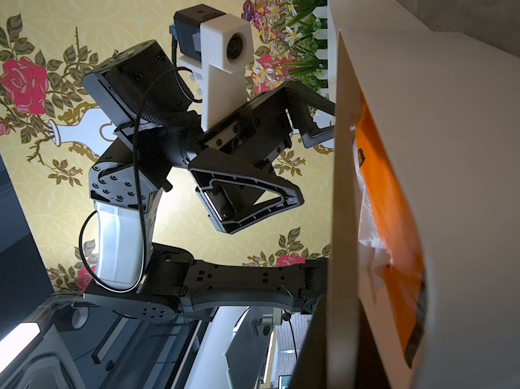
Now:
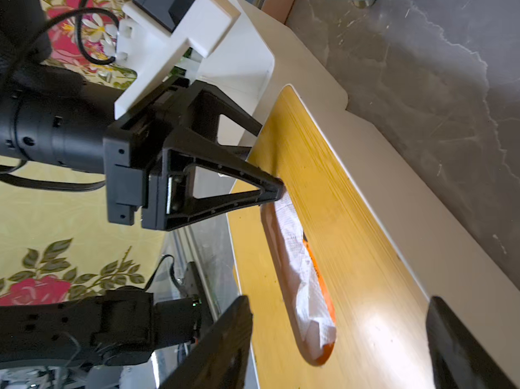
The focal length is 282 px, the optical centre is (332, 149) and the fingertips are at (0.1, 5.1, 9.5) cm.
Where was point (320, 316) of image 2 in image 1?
[371, 238]
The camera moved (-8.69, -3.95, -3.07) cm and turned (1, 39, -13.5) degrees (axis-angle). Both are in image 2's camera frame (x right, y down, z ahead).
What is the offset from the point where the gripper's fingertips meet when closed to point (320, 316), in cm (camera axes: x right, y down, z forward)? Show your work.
Same point in image 1: (371, 238)
Lens distortion: small
Without the rotation = (371, 238) rotated by (-1, -39, 13.5) degrees = (133, 243)
Disparity in x = 133 − 320 = -187 px
Pixels from centre = 133 − 332 = -199 px
Depth = (focal length × move right − pixels from centre × move ahead) ÷ disparity = (282 × (-8.69) − (-199) × (-3.07)) ÷ (-187) = (-2450.58 − 610.93) ÷ (-187) = -3061.51 ÷ (-187) = 16.4 cm
Right of the camera ≈ -0.7 cm
Down from the camera ≈ 9.1 cm
From the fingertips = (right, down, depth) − fingertips = (-0.7, 9.1, 16.4) − (0.1, 5.1, 9.5) = (-0.8, 4.0, 6.9) cm
Would closing now pinch that exact spot? no
